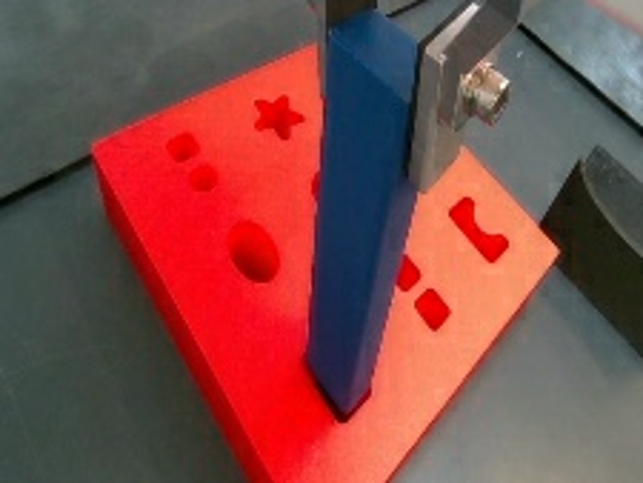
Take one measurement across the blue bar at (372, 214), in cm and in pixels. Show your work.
Real size ≈ 3.5 cm
Edge pixels: (319, 211), (411, 217)
Size in the image = √((411 − 319)² + (217 − 211)²) = 92 px
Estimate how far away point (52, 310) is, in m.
0.274
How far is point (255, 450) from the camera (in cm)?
21.4
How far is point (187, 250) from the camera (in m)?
0.258
